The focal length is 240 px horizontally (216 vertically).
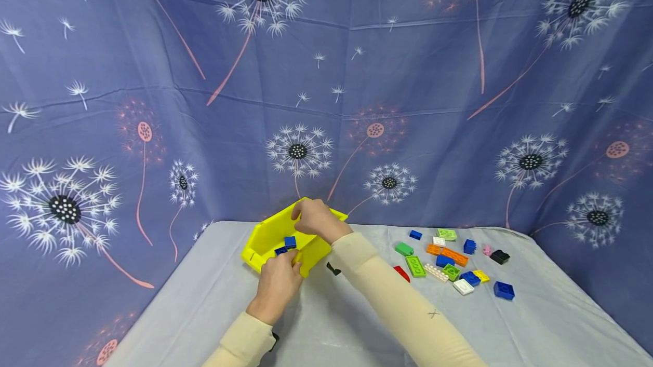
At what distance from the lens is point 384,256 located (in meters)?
0.672

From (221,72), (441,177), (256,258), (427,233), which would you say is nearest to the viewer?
(221,72)

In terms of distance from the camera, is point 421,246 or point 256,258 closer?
point 256,258

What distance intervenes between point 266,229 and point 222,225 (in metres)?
0.268

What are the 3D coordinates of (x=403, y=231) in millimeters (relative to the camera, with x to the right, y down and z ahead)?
(242, 168, 765)

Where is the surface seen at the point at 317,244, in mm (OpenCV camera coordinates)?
(-22, 168, 598)

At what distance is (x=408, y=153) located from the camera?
0.646 metres

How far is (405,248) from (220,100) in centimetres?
65.2

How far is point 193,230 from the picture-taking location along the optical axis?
27.75 inches

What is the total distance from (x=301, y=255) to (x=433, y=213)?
455mm

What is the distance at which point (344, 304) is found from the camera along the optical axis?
0.546 meters

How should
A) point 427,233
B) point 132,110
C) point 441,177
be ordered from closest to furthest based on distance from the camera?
point 132,110 → point 441,177 → point 427,233

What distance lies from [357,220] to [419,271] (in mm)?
250

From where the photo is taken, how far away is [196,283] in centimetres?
58.7

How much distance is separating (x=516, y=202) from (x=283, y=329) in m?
0.758

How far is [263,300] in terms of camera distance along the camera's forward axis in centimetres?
41.8

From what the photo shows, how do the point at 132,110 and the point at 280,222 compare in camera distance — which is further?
the point at 280,222

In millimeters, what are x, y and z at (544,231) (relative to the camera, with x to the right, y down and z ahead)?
(669, 165, 753)

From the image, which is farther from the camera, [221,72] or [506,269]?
[506,269]

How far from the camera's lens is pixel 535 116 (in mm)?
614

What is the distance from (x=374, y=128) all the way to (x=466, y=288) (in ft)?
1.574

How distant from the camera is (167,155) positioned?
553 millimetres

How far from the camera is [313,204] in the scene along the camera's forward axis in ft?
1.611
